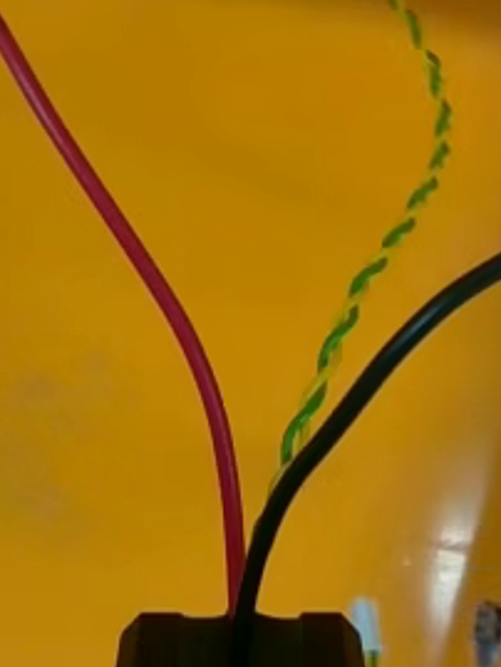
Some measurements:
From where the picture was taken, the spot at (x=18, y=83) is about 8 in away.
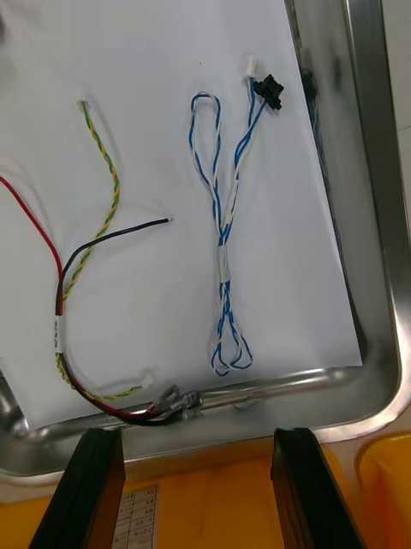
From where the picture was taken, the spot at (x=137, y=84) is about 6 in away.
